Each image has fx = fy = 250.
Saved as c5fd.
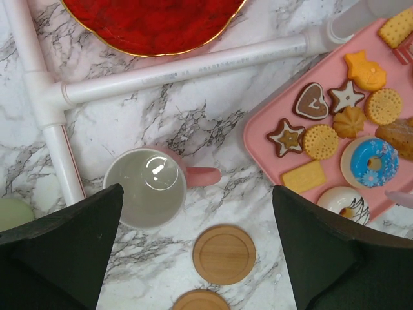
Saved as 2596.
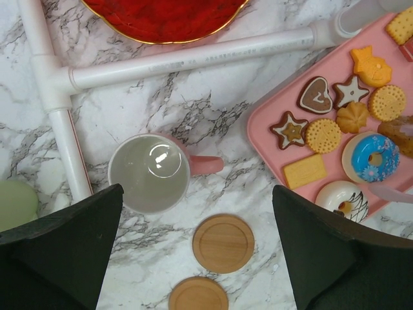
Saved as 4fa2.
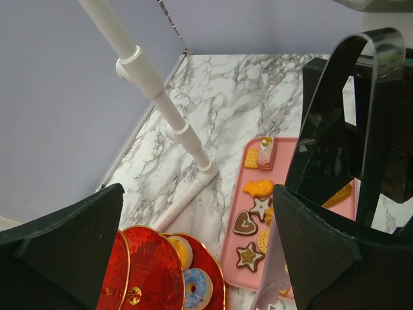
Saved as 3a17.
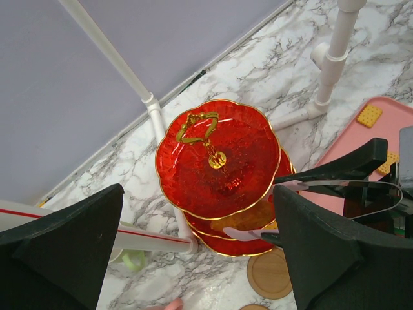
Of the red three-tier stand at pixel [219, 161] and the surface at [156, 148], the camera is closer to the red three-tier stand at pixel [219, 161].
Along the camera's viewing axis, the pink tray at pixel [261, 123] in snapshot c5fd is 34.0 cm out.
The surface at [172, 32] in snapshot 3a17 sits 57.5 cm from the camera.
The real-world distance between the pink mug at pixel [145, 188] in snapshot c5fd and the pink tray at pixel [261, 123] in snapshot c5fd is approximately 17.7 cm.
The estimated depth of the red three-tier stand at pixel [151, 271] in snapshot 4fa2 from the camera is 38.2 cm.
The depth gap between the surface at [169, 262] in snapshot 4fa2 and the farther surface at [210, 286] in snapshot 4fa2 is 7.0 cm.
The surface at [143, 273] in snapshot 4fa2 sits 38.8 cm from the camera.
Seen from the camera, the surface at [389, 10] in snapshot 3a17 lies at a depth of 60.8 cm.
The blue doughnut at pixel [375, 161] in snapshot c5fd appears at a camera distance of 32.2 cm.
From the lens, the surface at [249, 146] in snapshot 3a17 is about 32.6 cm away.
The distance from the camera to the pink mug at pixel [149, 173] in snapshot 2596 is 33.7 cm.
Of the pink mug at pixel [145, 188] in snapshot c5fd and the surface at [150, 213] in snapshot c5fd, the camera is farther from the pink mug at pixel [145, 188] in snapshot c5fd.
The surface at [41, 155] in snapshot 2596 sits 34.9 cm from the camera.
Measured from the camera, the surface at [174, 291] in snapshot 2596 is 37.5 cm away.
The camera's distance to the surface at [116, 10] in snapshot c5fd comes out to 32.1 cm.
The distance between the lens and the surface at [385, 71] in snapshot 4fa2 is 10.7 cm.
